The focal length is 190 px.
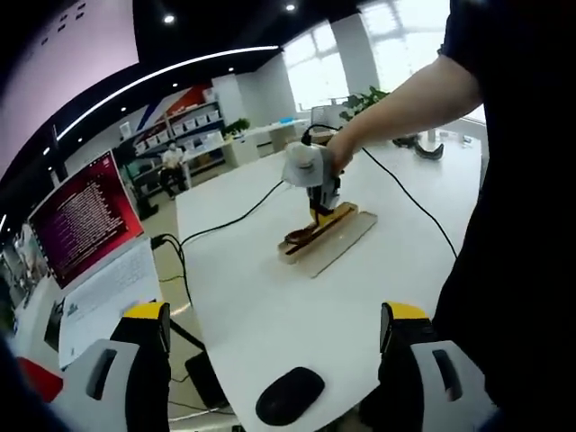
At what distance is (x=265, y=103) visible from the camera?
5036 mm

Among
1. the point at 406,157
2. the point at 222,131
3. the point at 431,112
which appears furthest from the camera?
the point at 222,131

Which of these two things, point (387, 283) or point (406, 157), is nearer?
point (387, 283)

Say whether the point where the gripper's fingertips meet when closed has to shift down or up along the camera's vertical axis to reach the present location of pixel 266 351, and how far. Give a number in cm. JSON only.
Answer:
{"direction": "down", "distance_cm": 15.6}

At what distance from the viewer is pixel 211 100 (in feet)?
14.533

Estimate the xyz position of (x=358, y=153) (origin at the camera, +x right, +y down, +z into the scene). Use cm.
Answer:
(39.7, -34.3, 91.6)

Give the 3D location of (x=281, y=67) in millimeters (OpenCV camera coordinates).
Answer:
(-65, -3752, 3682)

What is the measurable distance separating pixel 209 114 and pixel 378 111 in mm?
5560

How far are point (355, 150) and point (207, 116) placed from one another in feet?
18.120

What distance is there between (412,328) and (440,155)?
1.015 meters

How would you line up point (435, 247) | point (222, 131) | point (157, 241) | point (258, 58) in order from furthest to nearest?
point (258, 58)
point (222, 131)
point (157, 241)
point (435, 247)

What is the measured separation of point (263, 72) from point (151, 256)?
19.274 ft

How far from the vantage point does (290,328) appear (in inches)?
10.63

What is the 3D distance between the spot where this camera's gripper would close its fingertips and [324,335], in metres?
0.190

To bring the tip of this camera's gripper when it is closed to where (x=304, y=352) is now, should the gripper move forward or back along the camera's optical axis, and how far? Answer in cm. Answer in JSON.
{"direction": "forward", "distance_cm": 10.6}

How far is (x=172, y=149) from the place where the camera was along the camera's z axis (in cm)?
393.7

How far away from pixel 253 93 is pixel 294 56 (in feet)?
7.015

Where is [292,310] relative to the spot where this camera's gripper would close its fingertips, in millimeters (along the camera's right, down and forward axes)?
(18, 107, 176)

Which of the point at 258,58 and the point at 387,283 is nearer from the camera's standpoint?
the point at 387,283

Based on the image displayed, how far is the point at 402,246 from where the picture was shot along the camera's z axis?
0.351 meters

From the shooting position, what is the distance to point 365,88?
2275 mm

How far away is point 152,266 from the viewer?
0.956 feet

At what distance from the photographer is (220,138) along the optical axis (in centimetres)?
299.4

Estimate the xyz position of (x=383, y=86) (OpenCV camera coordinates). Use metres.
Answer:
(1.472, -1.929, 2.019)

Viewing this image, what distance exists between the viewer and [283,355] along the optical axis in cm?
23.1

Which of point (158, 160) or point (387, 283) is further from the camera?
point (158, 160)

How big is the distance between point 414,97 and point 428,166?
628 mm
